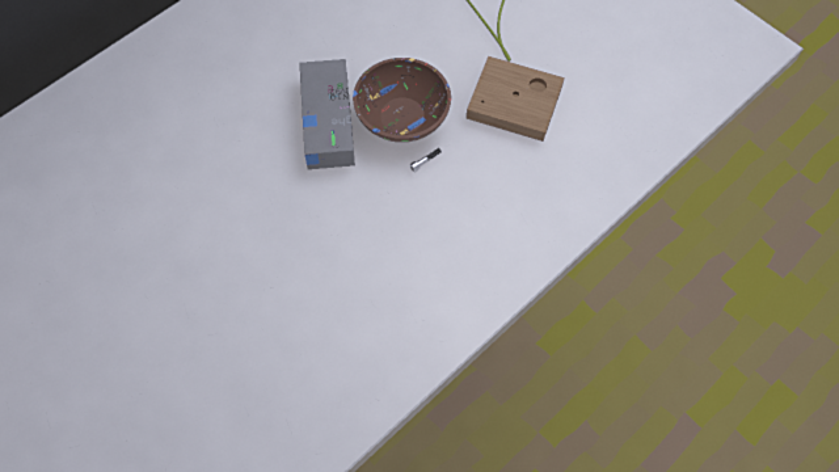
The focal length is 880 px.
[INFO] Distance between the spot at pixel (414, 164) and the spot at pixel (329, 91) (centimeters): 15
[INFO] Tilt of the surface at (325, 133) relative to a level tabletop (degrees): 0
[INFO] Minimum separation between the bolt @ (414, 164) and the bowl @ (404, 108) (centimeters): 2
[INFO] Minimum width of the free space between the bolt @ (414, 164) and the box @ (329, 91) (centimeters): 7
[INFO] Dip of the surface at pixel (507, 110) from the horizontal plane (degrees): 0
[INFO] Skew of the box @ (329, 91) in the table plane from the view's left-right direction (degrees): 84
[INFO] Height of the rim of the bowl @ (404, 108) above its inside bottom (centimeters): 4
